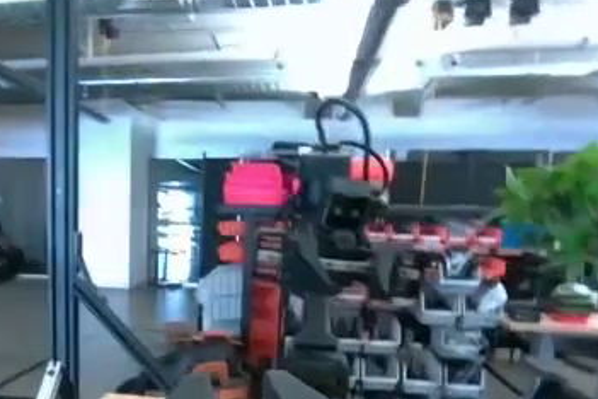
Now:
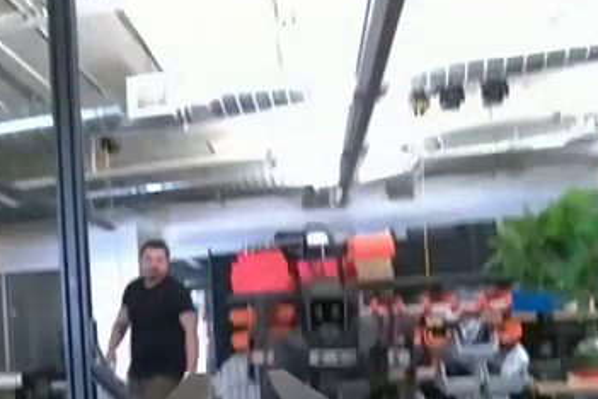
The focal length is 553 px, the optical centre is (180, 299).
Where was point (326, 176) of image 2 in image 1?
[333, 85]
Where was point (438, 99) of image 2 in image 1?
[463, 12]
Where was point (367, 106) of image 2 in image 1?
[388, 12]
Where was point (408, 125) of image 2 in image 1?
[426, 37]
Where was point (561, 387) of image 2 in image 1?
[532, 327]
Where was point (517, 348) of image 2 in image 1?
[497, 285]
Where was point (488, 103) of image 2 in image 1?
[514, 21]
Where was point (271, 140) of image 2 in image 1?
[281, 40]
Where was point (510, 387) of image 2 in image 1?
[484, 323]
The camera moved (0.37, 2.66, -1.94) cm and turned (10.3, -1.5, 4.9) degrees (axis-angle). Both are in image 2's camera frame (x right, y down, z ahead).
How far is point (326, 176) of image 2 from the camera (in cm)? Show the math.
Same point in image 1: (333, 85)
Lens distortion: small
With the camera's turn undone = (333, 85) rotated by (-10.3, 1.5, -4.9) degrees = (326, 180)
Parallax in y = 180 − 176 = 4 px, too small to triangulate
Depth by eye ≈ 458.3 cm
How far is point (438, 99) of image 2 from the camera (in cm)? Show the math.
Same point in image 1: (463, 12)
Lens distortion: small
With the camera's turn undone = (463, 12) rotated by (-10.3, 1.5, -4.9) degrees = (439, 104)
Parallax in y = 104 − 99 = 5 px, too small to triangulate
Depth by eye ≈ 402.3 cm
